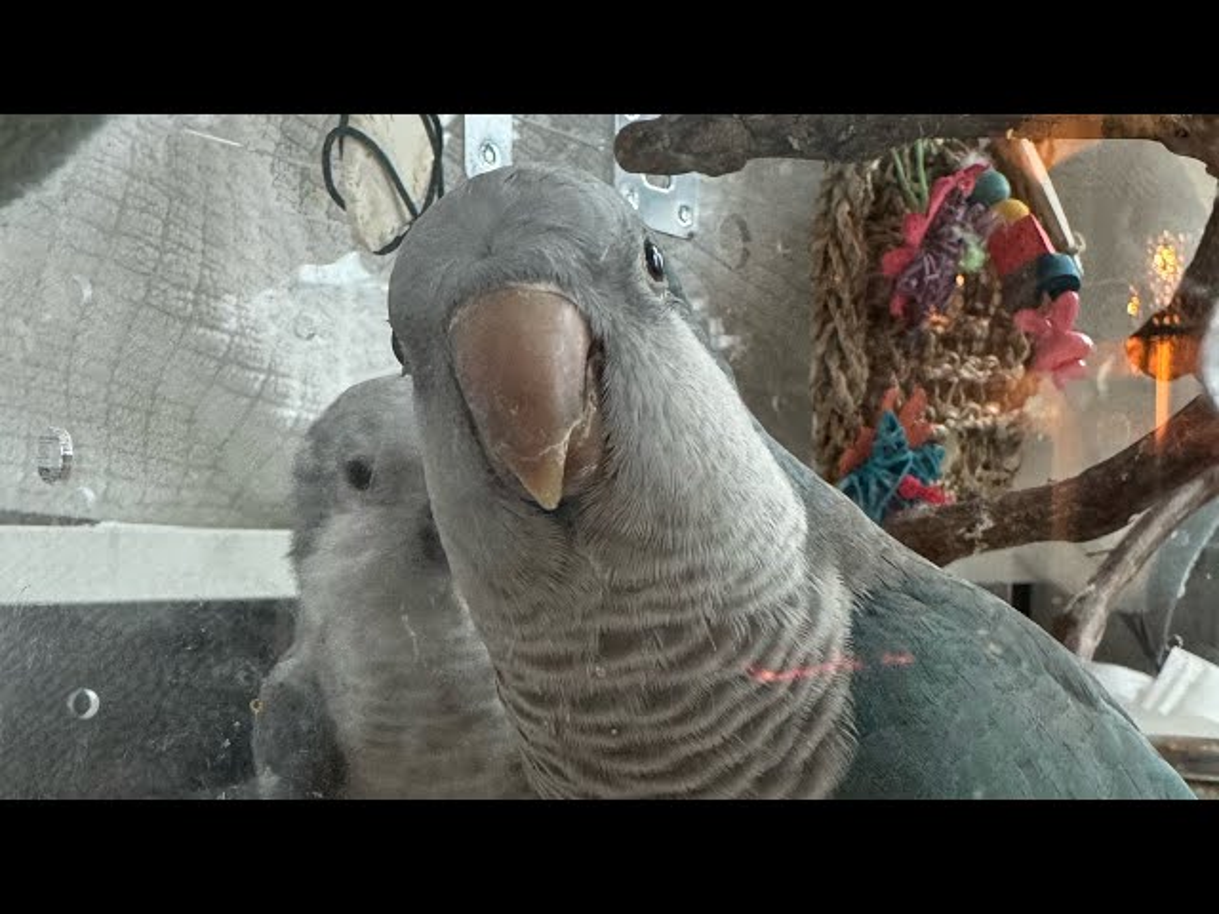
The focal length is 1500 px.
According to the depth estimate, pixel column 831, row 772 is 271 millimetres from the camera.
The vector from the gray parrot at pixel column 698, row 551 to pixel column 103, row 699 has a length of 119 millimetres.
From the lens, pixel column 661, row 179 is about 282 millimetres away.
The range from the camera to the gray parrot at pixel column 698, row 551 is 267 millimetres.
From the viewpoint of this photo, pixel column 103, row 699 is 290 millimetres away.
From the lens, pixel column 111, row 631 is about 287 millimetres away.
